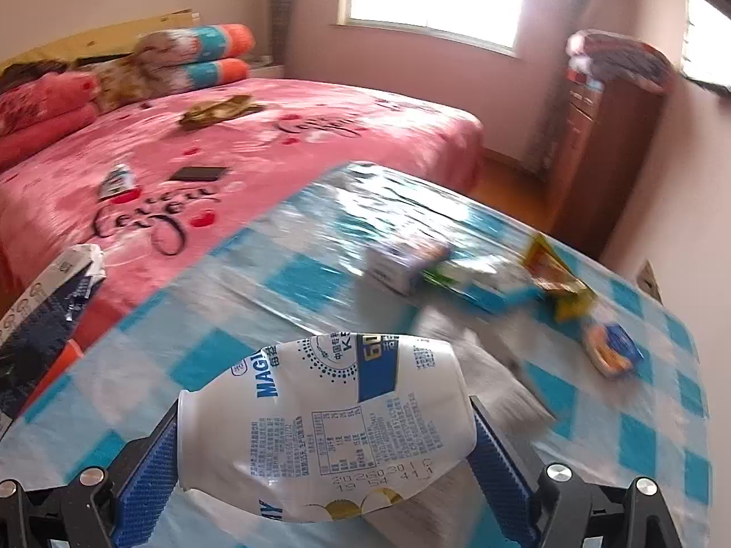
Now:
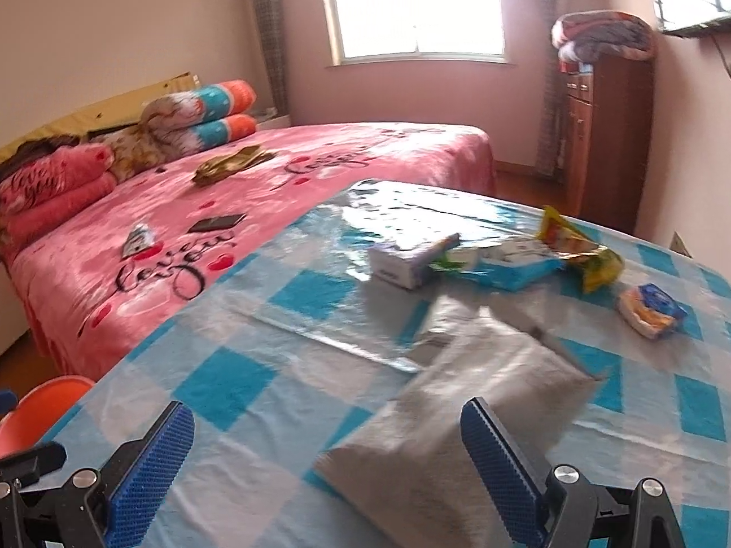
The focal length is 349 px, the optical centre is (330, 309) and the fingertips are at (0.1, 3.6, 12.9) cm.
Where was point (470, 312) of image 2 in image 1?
[456, 331]
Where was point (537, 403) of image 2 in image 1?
[505, 430]
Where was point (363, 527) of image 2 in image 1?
[350, 516]
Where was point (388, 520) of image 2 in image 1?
[372, 512]
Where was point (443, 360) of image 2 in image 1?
[429, 376]
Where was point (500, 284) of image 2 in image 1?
[485, 307]
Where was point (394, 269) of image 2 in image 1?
[389, 272]
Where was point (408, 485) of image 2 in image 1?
[394, 484]
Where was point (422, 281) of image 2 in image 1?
[414, 289]
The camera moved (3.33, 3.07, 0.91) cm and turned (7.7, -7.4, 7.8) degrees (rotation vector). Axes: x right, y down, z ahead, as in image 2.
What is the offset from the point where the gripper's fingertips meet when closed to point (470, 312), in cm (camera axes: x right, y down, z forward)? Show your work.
Match in image 1: (456, 331)
Lens distortion: small
Corrected for the turn = (456, 331) rotated by (-7.7, 7.4, -7.8) degrees = (517, 359)
Disparity in x = 517 - 470 = 47 px
Pixels from centre = 517 - 330 = 187 px
Depth = (focal length * move right - pixels from centre * move ahead) / disparity = (349 * 3.33 - 187 * 0.91) / 47 = (1162.17 - 170.17) / 47 = 992 / 47 = 21.1 cm
Right of the camera ~ 9.0 cm
Down from the camera ~ 0.2 cm
Offset = (right, down, depth) - fingertips = (9.0, 0.2, 21.1) - (0.1, 3.6, 12.9) = (8.9, -3.4, 8.2) cm
Would the fingertips close on that exact spot? no
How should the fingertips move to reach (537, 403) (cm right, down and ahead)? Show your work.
Match in image 1: (505, 430)
Lens distortion: too large to triangulate
Depth ~ 13.1 cm
Right of the camera ~ 9.2 cm
Down from the camera ~ 4.2 cm
Offset = (right, down, depth) - fingertips = (9.2, 4.2, 13.1) - (0.1, 3.6, 12.9) = (9.1, 0.6, 0.2) cm
Would the fingertips close on that exact spot? no
